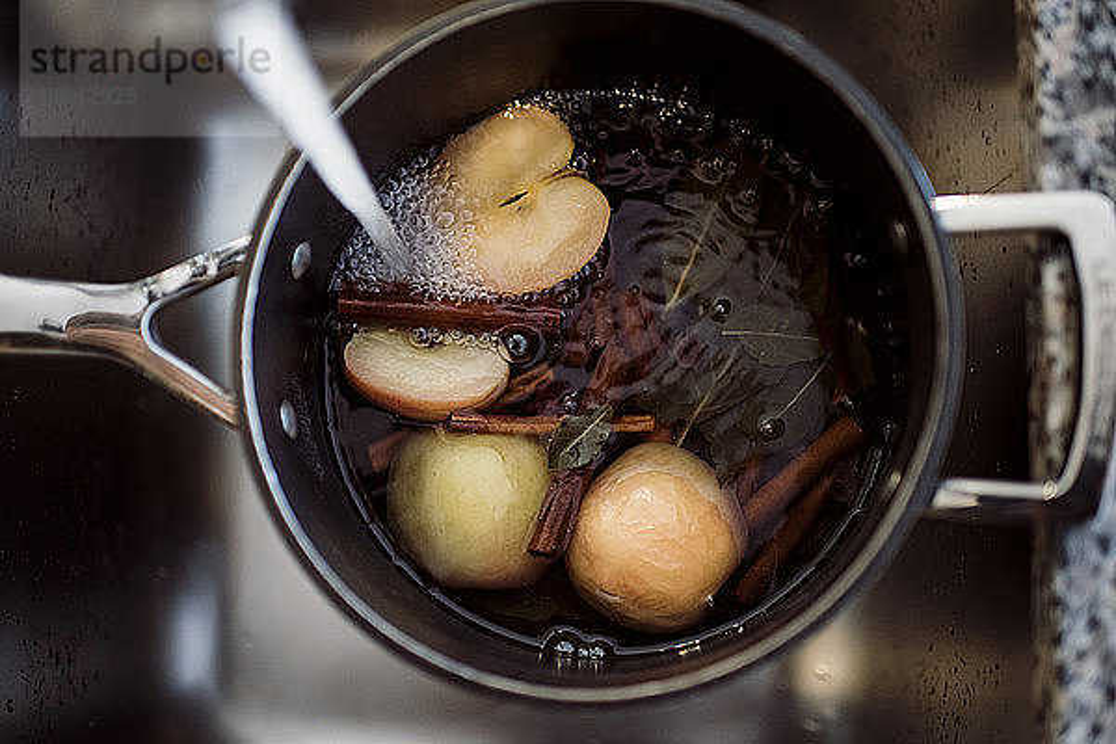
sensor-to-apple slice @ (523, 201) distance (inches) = 20.0
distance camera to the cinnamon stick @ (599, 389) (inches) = 20.1
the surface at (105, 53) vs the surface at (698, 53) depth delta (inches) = 4.1
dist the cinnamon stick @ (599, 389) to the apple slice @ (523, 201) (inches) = 2.5
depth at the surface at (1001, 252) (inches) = 21.0
